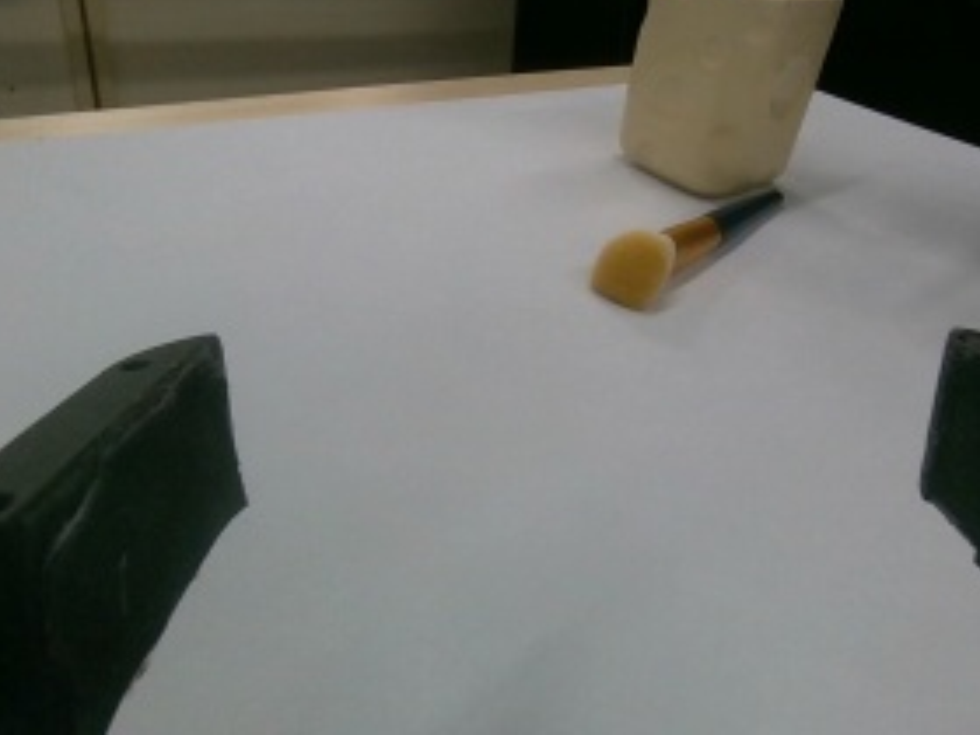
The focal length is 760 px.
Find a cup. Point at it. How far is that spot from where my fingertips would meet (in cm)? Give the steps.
Where the fingertips would meet: at (569, 366), depth ≈ 11.4 cm
Cup: at (736, 29), depth ≈ 37.0 cm
Ahead = object depth - fingertip depth = 37.0 - 11.4 = 25.6 cm
Right of the fingertips ≈ 10.4 cm
Down from the fingertips ≈ -14.7 cm
Total distance = √(ahead² + right² + down²) = √(25.6² + 10.4² + (-14.7)²) = 31.3 cm
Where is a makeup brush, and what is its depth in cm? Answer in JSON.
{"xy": [645, 253], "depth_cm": 30.5}
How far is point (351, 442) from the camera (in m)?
0.222
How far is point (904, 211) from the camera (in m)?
0.446
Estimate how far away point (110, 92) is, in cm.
139.3
